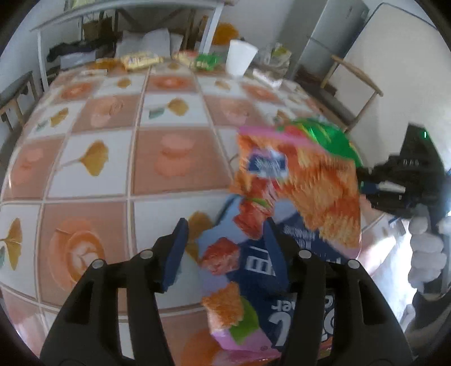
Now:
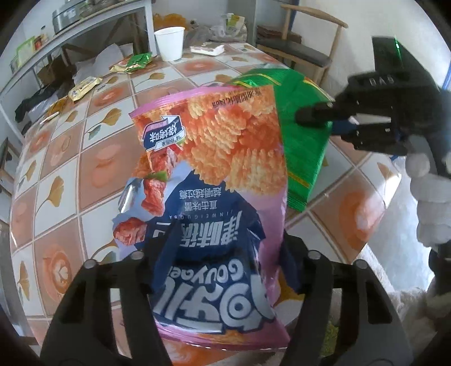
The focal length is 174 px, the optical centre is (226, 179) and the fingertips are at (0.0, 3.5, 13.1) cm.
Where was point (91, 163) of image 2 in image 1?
[154, 146]
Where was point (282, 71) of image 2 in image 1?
[334, 130]
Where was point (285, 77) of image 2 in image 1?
[335, 136]
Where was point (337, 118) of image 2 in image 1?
[370, 182]
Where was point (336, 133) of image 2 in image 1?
[364, 192]
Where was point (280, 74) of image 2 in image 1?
[332, 132]
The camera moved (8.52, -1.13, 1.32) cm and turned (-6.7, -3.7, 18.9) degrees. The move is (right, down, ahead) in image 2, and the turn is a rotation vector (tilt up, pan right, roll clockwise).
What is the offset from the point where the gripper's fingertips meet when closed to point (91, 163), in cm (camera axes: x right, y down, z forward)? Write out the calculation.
In image 1: (154, 146)
Lens distortion: too large to triangulate
Depth by eye ~ 16.3 cm
Right of the camera ~ -16.4 cm
Down from the camera ~ -1.9 cm
Offset = (right, down, depth) - fingertips = (-16.4, -1.9, 16.3) - (0.0, 3.5, 13.1) = (-16.4, -5.4, 3.2) cm
Between the fingers? no
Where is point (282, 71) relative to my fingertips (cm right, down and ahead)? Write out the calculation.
In image 1: (334, 130)
Lens distortion: too large to triangulate
Depth by eye ~ 18.6 cm
Right of the camera ~ 7.3 cm
Down from the camera ~ -14.1 cm
Offset = (right, down, depth) - fingertips = (7.3, -14.1, 18.6) - (0.0, 3.5, 13.1) = (7.3, -17.6, 5.5) cm
Between the fingers? no
